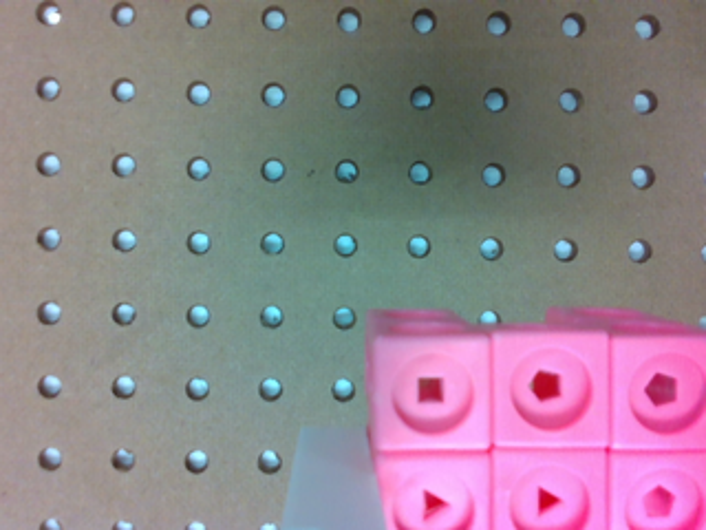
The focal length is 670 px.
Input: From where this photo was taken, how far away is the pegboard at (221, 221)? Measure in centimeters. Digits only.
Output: 23.1
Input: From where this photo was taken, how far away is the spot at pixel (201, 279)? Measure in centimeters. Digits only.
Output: 23.2
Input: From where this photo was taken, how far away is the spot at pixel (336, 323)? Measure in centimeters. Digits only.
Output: 23.4
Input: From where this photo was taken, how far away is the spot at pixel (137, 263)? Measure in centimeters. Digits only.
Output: 23.2
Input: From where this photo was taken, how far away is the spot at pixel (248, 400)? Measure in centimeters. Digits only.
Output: 23.4
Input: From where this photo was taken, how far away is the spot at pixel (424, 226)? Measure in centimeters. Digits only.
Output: 23.2
